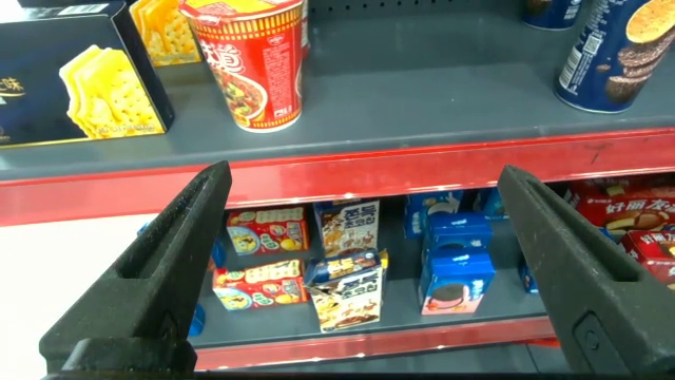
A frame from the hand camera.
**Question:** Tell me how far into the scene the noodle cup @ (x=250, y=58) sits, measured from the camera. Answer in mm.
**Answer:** 255mm

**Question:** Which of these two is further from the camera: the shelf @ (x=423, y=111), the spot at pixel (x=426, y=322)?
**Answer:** the spot at pixel (x=426, y=322)

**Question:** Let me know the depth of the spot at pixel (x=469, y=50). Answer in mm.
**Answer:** 404mm

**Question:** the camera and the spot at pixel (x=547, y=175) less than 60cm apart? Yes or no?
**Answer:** yes

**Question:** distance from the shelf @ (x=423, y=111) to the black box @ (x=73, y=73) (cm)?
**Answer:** 29.3cm

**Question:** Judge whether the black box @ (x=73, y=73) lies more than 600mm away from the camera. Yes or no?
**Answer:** no

